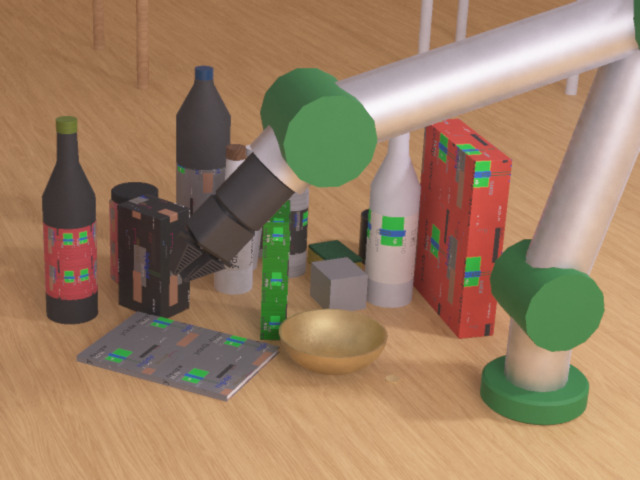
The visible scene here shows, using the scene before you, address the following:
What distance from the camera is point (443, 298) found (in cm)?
194.8

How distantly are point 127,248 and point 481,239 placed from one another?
51.8 centimetres

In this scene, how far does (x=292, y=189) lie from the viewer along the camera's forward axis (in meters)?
1.483

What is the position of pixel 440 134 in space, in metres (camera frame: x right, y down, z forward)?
(0.178, -0.156, 1.913)

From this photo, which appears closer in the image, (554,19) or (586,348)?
(554,19)

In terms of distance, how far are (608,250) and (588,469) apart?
0.727 m

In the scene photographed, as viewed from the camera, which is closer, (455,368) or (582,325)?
(582,325)

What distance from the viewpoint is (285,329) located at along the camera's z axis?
1819mm

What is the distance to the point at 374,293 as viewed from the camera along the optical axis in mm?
1990

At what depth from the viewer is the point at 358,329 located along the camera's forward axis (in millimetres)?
1854

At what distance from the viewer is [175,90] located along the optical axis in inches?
119.48

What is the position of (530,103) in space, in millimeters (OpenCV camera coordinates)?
(499, -324, 3070)

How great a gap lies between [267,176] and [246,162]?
35 millimetres

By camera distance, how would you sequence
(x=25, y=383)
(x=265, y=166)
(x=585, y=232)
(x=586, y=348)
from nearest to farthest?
(x=265, y=166) → (x=585, y=232) → (x=25, y=383) → (x=586, y=348)

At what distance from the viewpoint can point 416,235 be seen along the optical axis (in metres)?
1.973

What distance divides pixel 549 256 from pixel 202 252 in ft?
1.443

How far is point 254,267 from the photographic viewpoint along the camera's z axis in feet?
6.883

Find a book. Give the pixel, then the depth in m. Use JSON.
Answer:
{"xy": [180, 355], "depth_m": 1.796}
